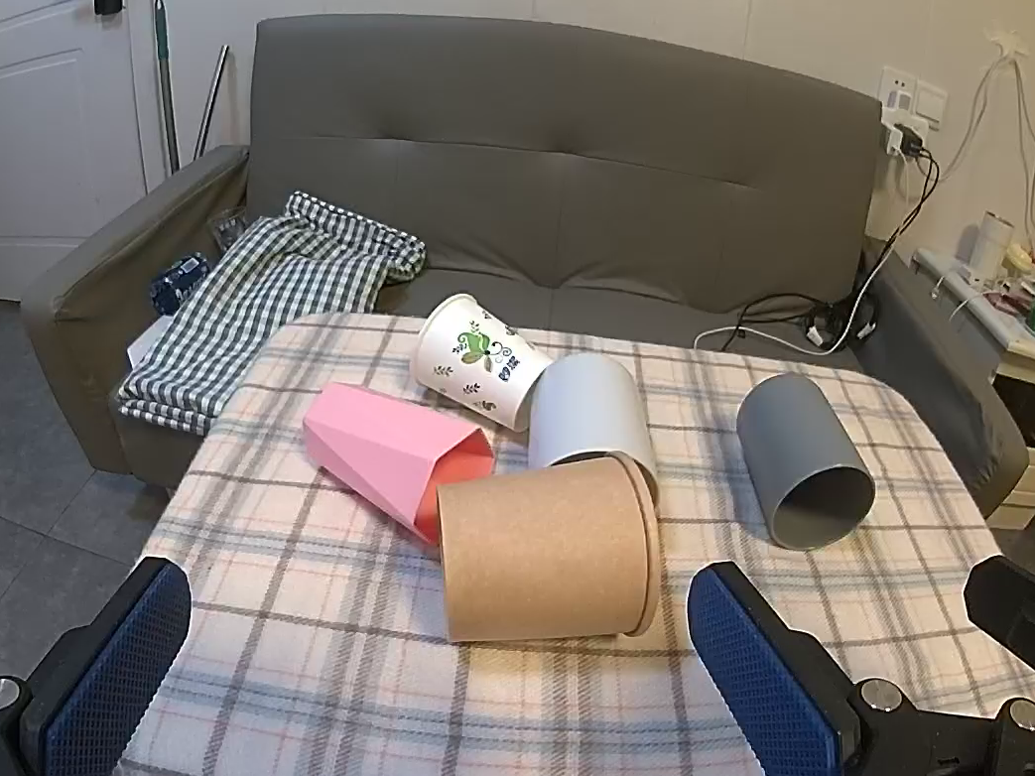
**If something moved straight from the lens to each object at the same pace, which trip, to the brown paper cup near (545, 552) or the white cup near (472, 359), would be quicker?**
The brown paper cup.

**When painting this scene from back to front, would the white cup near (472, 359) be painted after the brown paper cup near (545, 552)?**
No.

